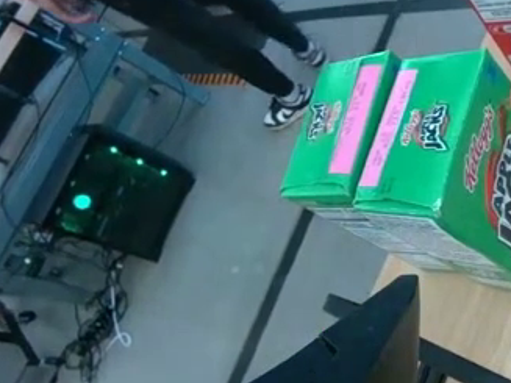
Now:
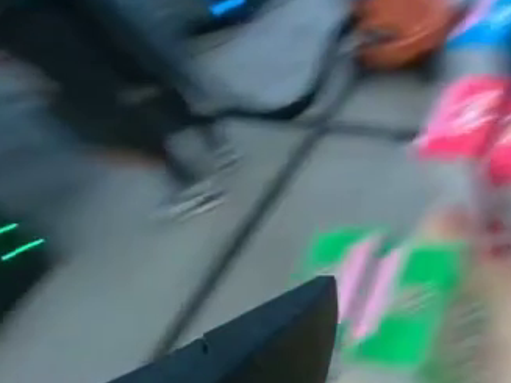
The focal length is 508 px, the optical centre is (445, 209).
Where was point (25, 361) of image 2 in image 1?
[189, 269]
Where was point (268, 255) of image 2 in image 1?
hidden
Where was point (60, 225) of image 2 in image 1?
[187, 150]
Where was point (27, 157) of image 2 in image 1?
[146, 92]
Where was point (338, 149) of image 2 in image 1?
[417, 27]
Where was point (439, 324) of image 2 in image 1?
[465, 153]
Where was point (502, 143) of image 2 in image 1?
out of view
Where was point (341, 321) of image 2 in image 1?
[348, 168]
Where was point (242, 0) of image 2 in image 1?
out of view
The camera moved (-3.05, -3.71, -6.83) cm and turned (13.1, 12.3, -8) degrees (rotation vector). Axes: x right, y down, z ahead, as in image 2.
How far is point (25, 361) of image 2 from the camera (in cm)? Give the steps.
Same point in image 1: (189, 269)
Lens distortion: too large to triangulate
Depth by eye ≈ 181.6 cm
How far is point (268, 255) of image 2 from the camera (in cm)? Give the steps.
Same point in image 1: hidden, so can't triangulate
Depth by eye ≈ 178.5 cm
